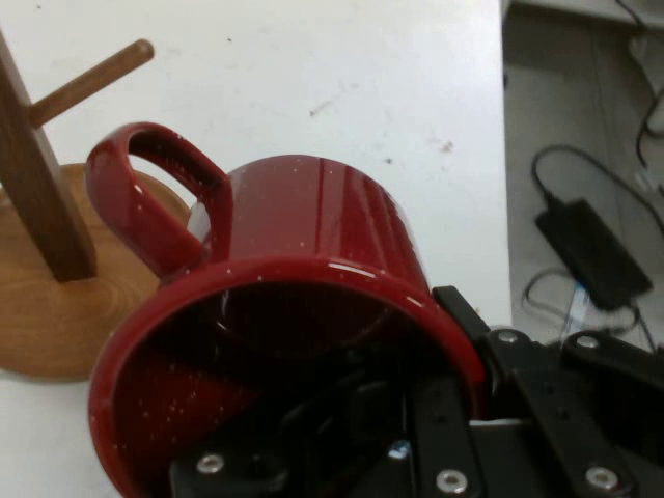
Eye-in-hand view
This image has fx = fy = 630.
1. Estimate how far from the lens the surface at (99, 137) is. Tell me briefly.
Depth: 443 millimeters.
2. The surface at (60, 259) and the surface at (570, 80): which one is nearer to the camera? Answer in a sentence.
The surface at (60, 259) is in front.
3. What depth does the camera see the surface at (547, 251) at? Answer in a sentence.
The depth is 1174 millimeters.
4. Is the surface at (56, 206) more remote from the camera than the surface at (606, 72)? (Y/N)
N
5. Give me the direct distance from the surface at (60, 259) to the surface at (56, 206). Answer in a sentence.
I'd say 48 millimeters.
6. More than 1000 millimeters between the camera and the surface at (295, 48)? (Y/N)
N
